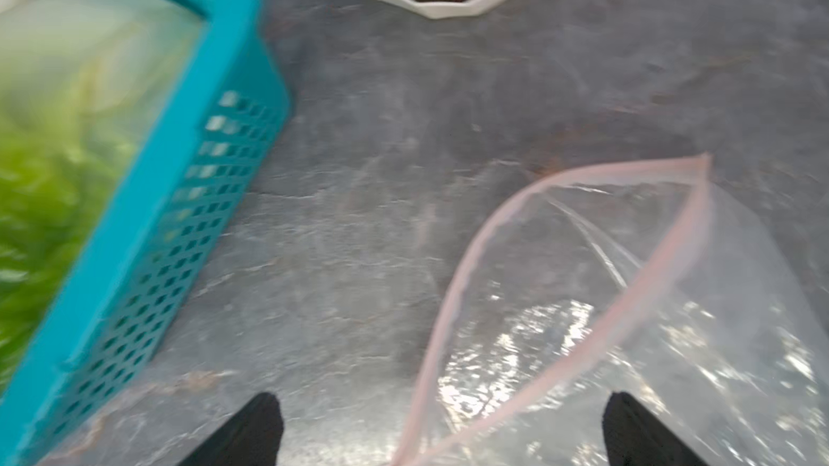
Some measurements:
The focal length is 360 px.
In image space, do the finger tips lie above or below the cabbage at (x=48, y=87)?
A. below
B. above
A
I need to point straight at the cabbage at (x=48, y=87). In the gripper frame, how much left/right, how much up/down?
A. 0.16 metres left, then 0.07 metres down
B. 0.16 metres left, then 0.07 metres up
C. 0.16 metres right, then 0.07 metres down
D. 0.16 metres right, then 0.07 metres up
B
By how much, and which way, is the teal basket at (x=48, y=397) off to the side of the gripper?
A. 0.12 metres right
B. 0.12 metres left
B
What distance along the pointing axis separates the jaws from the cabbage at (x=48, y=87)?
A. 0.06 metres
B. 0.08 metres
B
